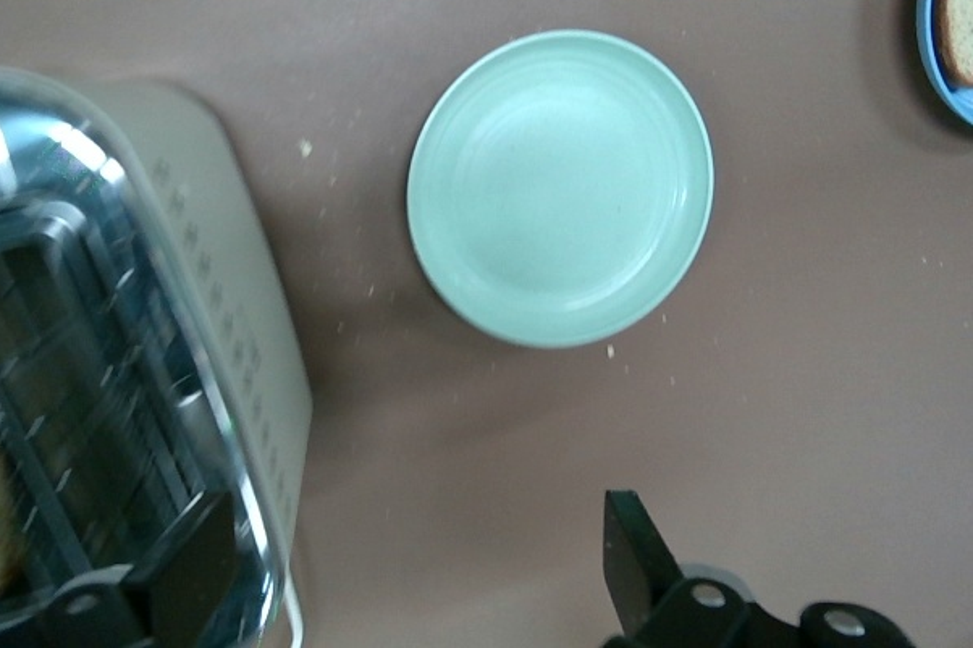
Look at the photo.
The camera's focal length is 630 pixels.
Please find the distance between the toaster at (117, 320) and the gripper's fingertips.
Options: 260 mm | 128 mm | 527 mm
128 mm
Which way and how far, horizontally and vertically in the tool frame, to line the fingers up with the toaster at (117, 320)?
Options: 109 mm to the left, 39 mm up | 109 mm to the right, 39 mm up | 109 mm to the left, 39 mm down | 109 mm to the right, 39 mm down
109 mm to the left, 39 mm up
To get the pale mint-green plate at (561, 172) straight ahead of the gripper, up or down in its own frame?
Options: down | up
up
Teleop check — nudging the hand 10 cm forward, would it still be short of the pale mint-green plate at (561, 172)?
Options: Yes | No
Yes
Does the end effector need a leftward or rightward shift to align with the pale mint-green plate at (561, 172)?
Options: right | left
right
